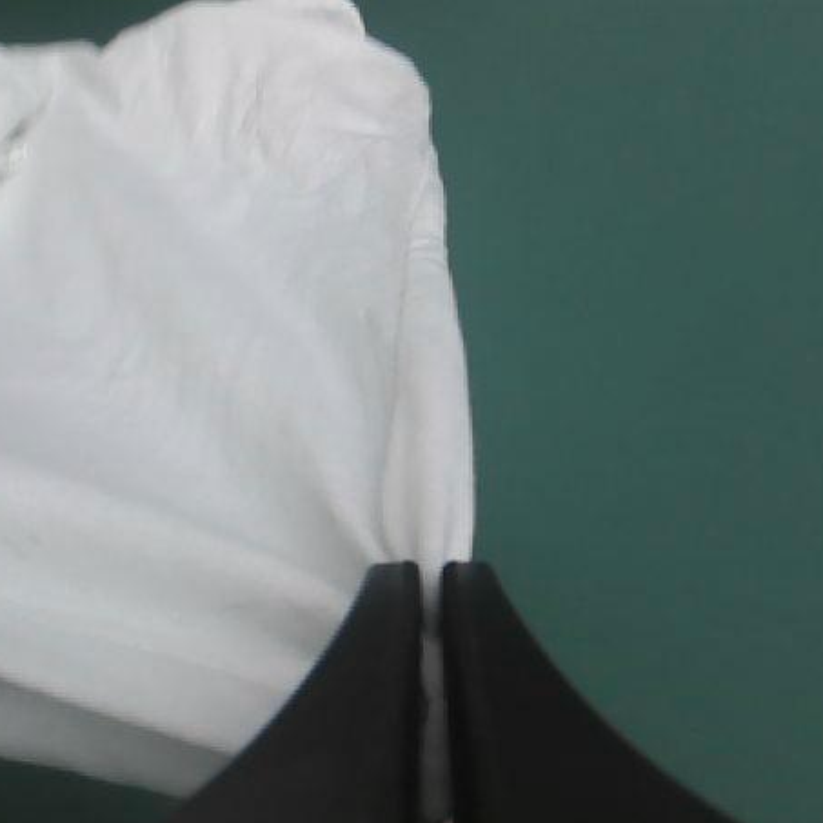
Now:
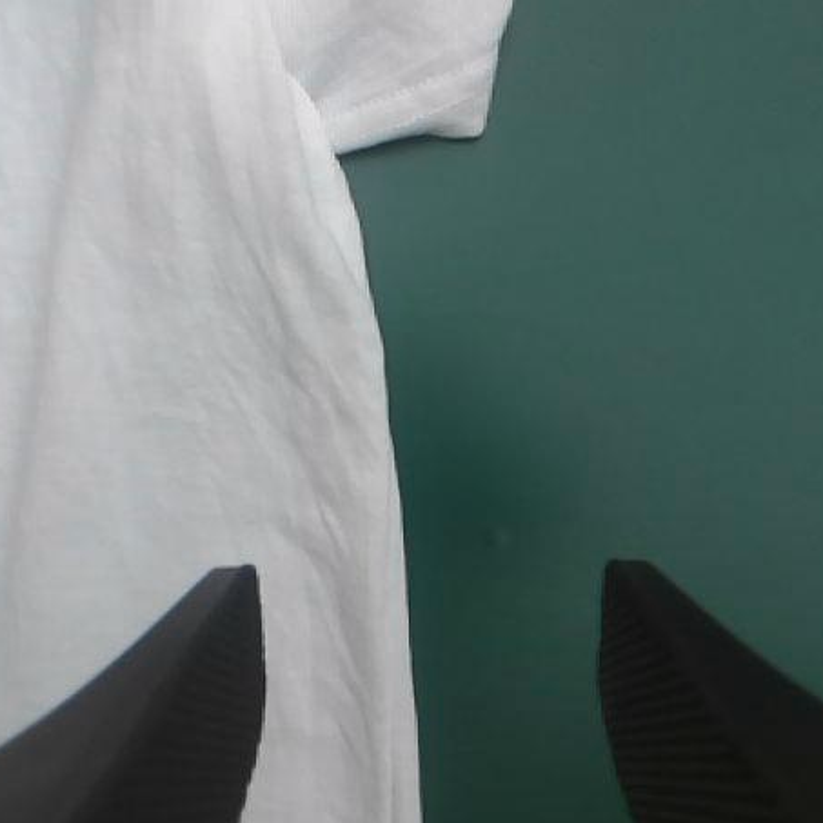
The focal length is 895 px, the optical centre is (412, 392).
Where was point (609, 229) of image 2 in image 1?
[575, 426]
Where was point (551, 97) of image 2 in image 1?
[544, 347]
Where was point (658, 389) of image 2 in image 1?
[601, 527]
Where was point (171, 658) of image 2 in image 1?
on the gripper
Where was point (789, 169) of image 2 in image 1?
[688, 402]
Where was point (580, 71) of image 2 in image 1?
[562, 335]
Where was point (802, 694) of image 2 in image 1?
on the gripper
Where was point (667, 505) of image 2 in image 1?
[604, 604]
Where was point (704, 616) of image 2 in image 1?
on the gripper
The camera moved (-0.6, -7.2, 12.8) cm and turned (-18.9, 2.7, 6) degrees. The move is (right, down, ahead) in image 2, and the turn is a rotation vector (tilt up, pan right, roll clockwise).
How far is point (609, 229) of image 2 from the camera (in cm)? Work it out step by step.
Same point in image 1: (575, 426)
Lens distortion: small
Without the rotation = (575, 426) rotated by (18.9, -2.7, -6) degrees = (525, 108)
Parallax in y = 108 - 229 = -121 px
Pixels from centre = 108 - 392 = -284 px
Depth = (focal length * move down - pixels from centre * move ahead) / parallax = (895 * (-7.2) - (-284) * 12.8) / (-121) = (-6444 - (-3635.2)) / (-121) = -2808.8 / (-121) = 23.2 cm
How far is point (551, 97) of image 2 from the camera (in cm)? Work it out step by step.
Same point in image 1: (544, 347)
Lens distortion: small
Without the rotation = (544, 347) rotated by (18.9, -2.7, -6) degrees = (487, 23)
Parallax in y = 23 - 97 = -74 px
Pixels from centre = 23 - 392 = -369 px
Depth = (focal length * move down - pixels from centre * move ahead) / parallax = (895 * (-7.2) - (-369) * 12.8) / (-74) = (-6444 - (-4723.2)) / (-74) = -1720.8 / (-74) = 23.3 cm
